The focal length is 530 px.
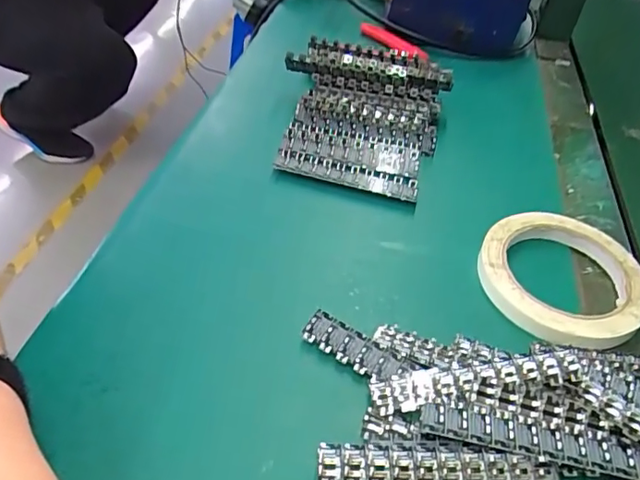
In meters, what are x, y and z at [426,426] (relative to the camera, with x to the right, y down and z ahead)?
(0.050, 0.087, 0.248)

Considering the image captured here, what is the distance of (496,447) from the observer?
242mm

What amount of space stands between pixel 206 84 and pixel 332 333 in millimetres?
1421

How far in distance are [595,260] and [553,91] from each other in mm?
248

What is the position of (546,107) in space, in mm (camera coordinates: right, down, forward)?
(219, -128, 506)

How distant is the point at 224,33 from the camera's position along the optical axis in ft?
6.081

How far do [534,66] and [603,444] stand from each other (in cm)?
44.4

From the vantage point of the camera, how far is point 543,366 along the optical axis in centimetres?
27.0

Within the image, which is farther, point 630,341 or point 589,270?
point 589,270

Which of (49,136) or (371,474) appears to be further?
(49,136)

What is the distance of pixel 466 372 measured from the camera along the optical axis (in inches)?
10.62

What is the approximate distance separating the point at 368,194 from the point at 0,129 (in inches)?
59.37

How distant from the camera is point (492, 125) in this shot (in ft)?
1.565

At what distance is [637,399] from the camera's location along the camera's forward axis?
0.257 metres

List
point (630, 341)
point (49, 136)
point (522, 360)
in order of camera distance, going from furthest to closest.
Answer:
point (49, 136) → point (630, 341) → point (522, 360)

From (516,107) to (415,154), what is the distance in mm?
156

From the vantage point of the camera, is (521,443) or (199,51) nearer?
(521,443)

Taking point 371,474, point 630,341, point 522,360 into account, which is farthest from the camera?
point 630,341

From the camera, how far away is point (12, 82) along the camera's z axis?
56.85 inches

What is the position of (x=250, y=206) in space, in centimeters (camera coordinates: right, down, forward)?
(-5.3, -2.6, 40.6)

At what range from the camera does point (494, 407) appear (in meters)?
0.255

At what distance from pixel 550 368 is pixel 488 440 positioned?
55 millimetres

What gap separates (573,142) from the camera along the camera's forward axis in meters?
0.463
